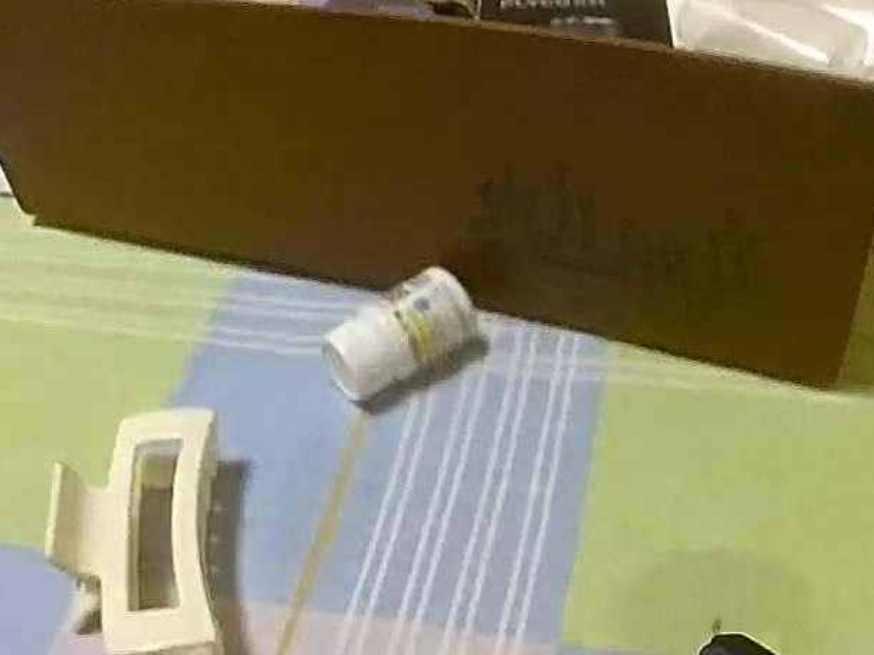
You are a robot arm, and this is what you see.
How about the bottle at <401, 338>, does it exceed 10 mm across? yes
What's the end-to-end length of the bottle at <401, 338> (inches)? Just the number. 2.0
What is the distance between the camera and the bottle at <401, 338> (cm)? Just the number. 34.1
